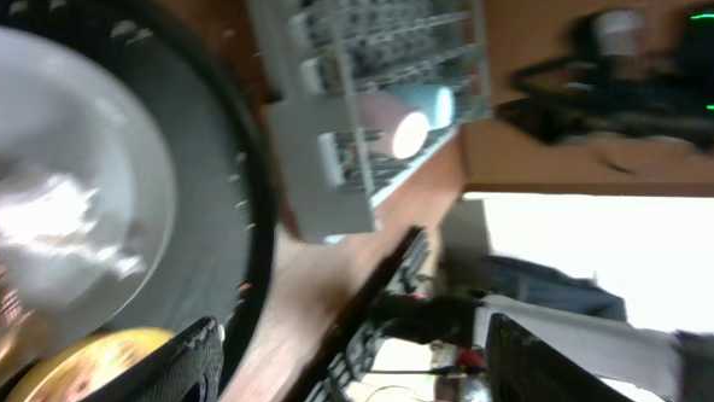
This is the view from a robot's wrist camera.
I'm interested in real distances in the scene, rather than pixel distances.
Prompt: What's the distance between the point at (245, 209) and the point at (549, 275)? Reply in plain English.
Response: I'd say 2.673 m.

Prompt: What's the distance between the point at (423, 243) and the point at (179, 63)? Reply in plain English.
Response: I'd say 0.517 m.

Prompt: What's the distance between the point at (653, 374) and the point at (215, 385)? Reply in plain English.
Response: I'd say 0.457 m.

Prompt: I'd like the distance from the camera to the point at (415, 12). Reply in plain English.
Response: I'd estimate 0.664 m.

Prompt: Tell me how much more distant the point at (423, 243) is than the point at (245, 209). Reply in plain English.
Response: About 0.333 m.

Prompt: Say whether the point at (179, 63) is located less than 0.22 m from the camera that shot this. Yes or no?
Response: no

Prompt: I need to know which is nearer the camera, the point at (549, 275) or the point at (215, 385). Reply in plain English.
Response: I'd say the point at (215, 385).

Prompt: Check whether the distance from the camera to the point at (653, 374) is below 0.7 m. Yes or no?
Response: yes

